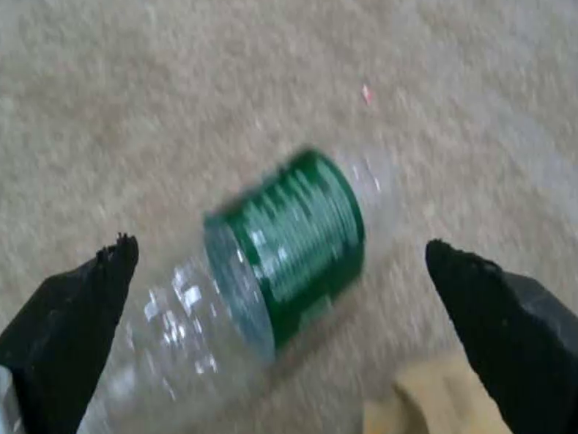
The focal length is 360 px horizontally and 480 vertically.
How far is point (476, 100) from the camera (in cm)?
29.5
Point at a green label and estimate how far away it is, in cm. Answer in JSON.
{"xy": [297, 226], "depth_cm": 15.4}
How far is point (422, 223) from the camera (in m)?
0.233
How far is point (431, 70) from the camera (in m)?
0.308
